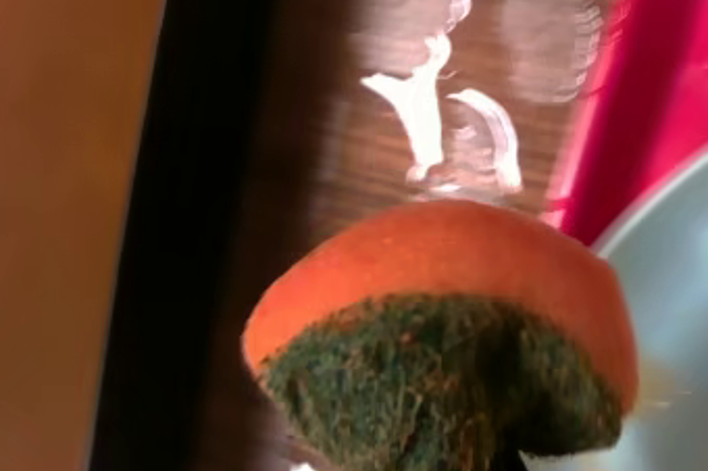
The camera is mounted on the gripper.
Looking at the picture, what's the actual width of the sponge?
4.0 cm
